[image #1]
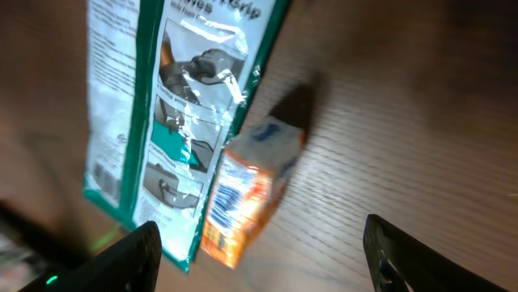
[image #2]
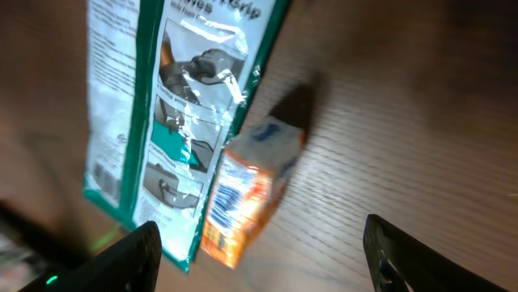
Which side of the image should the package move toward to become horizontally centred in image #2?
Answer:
Right.
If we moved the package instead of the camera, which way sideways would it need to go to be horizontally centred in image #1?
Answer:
Right.
